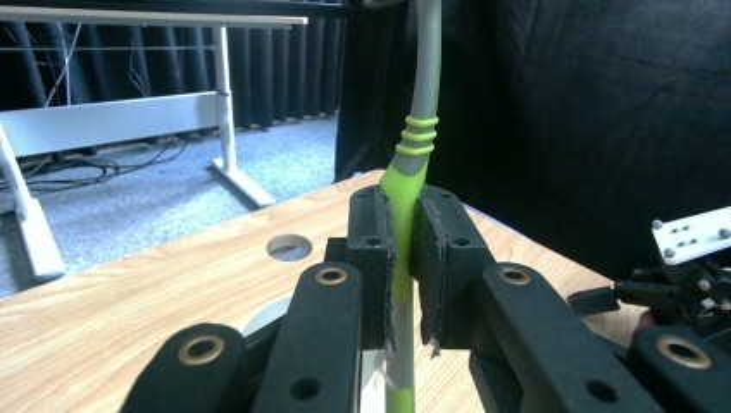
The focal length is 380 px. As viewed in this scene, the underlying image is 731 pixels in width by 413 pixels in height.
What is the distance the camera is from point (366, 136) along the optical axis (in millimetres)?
1493

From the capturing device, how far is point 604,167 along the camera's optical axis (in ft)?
3.479

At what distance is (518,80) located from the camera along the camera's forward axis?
1.166 meters

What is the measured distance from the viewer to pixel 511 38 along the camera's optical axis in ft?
3.762

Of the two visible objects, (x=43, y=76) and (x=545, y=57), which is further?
(x=43, y=76)

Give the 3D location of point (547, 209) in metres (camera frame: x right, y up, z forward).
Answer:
(0.585, -0.007, 1.200)

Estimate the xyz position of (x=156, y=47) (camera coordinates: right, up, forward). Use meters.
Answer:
(-0.931, 0.711, 1.651)

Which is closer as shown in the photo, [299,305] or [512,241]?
[299,305]

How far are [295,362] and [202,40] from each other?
2.047 m

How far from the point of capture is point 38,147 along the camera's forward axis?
4.222 feet

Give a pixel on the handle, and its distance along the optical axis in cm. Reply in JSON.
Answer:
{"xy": [406, 172], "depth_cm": 10.1}

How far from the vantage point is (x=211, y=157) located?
191.9cm

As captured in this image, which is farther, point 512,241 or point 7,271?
point 7,271

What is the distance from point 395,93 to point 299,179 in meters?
0.657

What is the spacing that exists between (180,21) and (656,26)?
48.00 inches

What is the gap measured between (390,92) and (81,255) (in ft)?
3.887

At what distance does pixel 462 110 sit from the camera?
4.337 ft

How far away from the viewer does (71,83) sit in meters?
1.522
